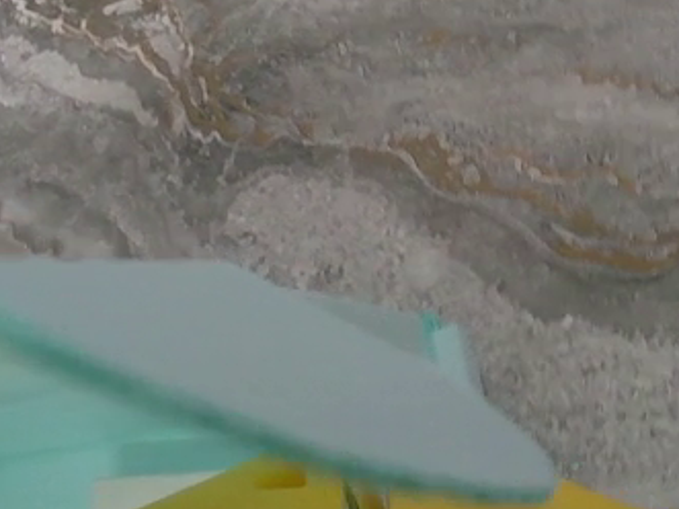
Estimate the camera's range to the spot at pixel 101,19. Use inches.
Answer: Approximately 11.5in
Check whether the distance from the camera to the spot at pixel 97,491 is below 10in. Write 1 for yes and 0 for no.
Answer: 1
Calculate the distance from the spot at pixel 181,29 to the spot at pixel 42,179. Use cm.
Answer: Approximately 7.0cm
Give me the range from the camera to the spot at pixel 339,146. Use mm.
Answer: Approximately 239mm
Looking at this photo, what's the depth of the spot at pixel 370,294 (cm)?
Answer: Approximately 21.9cm
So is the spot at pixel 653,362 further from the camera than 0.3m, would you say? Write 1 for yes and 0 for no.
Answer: 0
